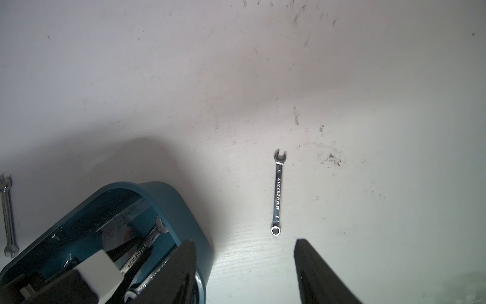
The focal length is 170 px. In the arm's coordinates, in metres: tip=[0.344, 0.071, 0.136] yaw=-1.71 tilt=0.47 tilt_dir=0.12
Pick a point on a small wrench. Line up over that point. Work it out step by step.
Small wrench: pixel (279, 160)
Spot straight below the gripper: (257, 191)
Offset right in the picture: about 0.027 m
Offset up in the picture: about 0.038 m
Picture right, in the arm's axes = (cos(yaw), sin(yaw)) = (cos(-1.71), sin(-1.71)) = (-0.139, -0.990)
Picture up, in the arm's axes = (-sin(yaw), cos(yaw)) = (0.990, -0.139)
Move = offset right * picture right + offset up * picture up = 0.027 * (-0.139, -0.990) + 0.038 * (0.990, -0.139) = (0.034, -0.032) m
Target = tip + move = (0.344, 0.071) + (0.034, -0.032) = (0.378, 0.039) m
Length of the move = sqrt(0.034^2 + (-0.032)^2) = 0.047 m
Already lined up (within 0.02 m)? 0.047 >= 0.02, so no
